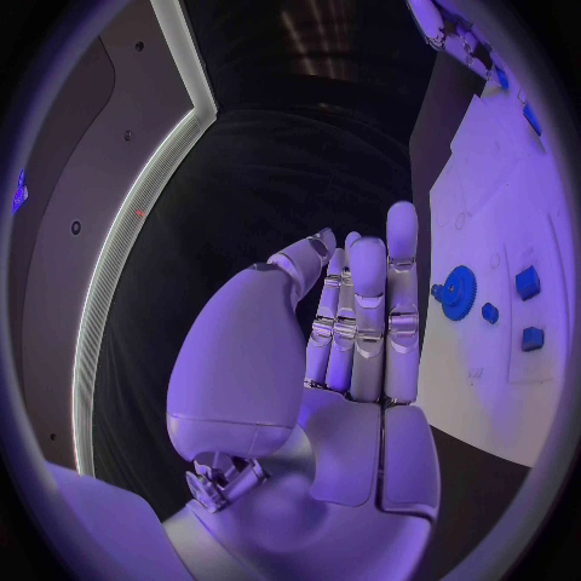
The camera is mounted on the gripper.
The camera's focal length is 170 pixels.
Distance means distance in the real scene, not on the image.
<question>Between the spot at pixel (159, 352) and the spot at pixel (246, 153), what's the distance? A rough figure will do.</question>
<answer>About 1.02 m</answer>
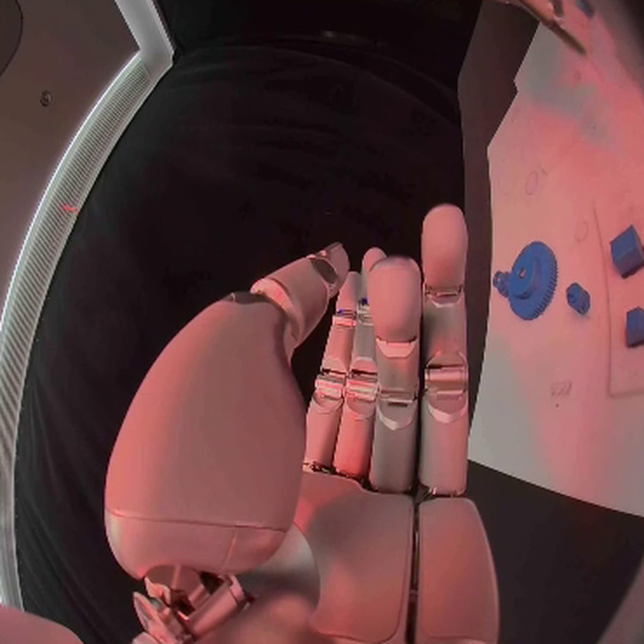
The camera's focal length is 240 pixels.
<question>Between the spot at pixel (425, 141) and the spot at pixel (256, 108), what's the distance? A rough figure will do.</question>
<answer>About 0.61 m</answer>
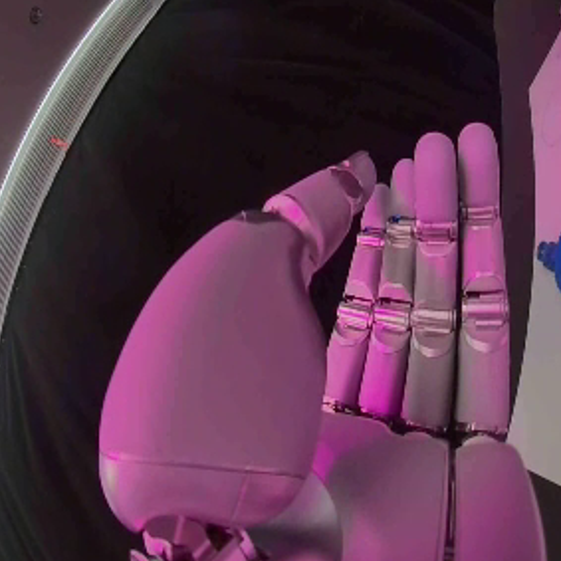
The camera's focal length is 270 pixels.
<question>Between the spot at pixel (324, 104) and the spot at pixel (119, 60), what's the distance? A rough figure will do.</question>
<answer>About 1.13 m</answer>
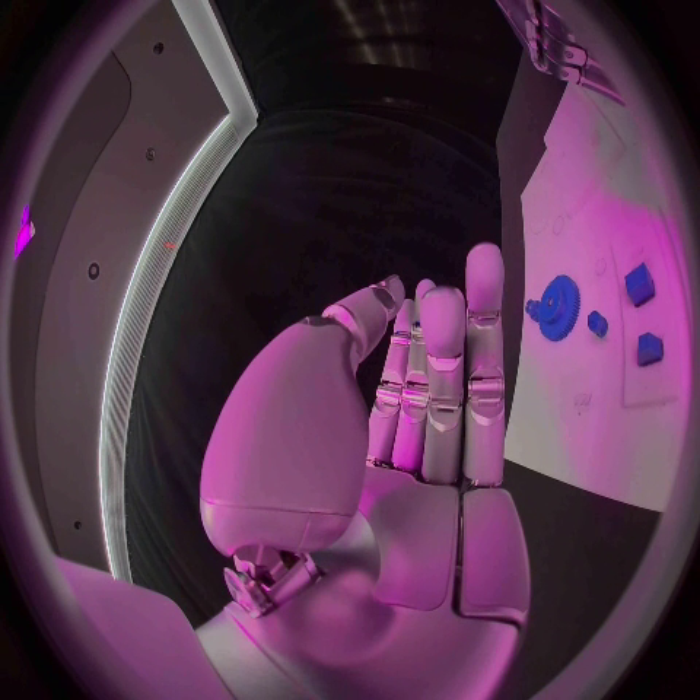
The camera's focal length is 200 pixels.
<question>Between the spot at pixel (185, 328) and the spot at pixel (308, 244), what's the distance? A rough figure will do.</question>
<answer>About 0.71 m</answer>
